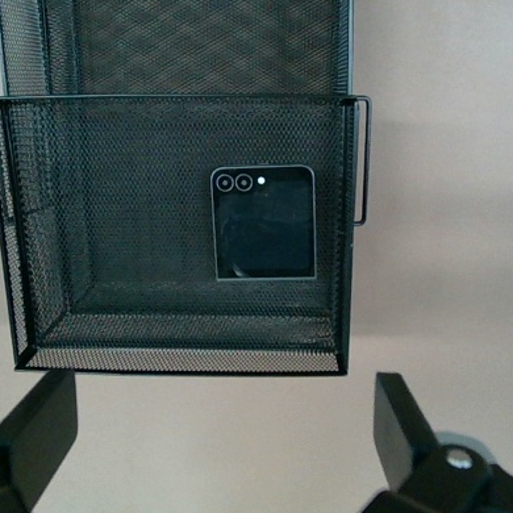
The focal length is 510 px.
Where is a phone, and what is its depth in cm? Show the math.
Position in the image: (262, 204)
Edges: (263, 166), (263, 278)
Span in pixels = 278 − 166 = 112 px
Real span ≈ 8.0 cm
Depth = focal length × real span ÷ span in pixels = 510 × 8.0 ÷ 112 = 36.4 cm
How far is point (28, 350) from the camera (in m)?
0.379
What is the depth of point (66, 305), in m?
0.454
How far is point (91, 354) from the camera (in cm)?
38.4
